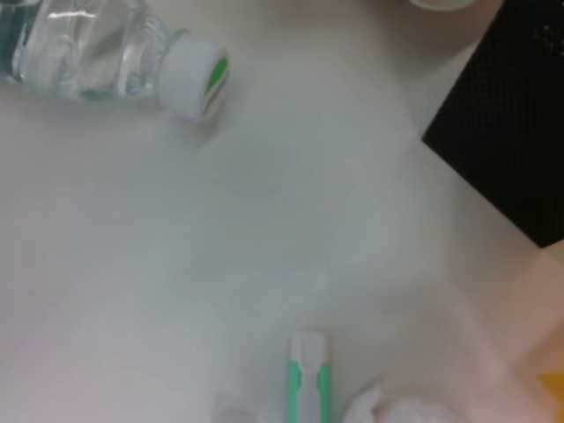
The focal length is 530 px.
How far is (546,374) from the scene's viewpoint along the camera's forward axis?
21.7 cm

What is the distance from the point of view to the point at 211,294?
0.744 ft

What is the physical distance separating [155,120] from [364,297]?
0.408 feet

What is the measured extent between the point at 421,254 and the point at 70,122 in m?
0.17

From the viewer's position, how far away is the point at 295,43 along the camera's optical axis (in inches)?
10.19

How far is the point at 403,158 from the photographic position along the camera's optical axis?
24.2cm

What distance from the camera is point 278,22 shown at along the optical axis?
0.859 ft

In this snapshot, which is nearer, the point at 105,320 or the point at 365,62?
the point at 105,320

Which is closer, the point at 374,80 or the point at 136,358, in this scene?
the point at 136,358

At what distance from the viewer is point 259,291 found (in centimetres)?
22.7

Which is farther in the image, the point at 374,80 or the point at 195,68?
the point at 374,80

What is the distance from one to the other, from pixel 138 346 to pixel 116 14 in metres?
0.14

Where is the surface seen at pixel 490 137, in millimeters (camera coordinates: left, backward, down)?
(-76, -201, -28)

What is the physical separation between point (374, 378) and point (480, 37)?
167 millimetres

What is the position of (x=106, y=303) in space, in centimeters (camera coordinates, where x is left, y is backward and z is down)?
(7.6, -22.6, 3.8)

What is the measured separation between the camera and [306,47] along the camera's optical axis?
25.8 centimetres

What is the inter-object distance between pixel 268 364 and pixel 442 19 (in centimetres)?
18.2

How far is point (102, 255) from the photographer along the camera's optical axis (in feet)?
0.76

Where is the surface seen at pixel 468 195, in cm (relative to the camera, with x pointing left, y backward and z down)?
(-8.0, -23.7, -0.8)

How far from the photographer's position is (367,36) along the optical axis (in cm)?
25.9

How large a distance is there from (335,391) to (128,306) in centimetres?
9.3
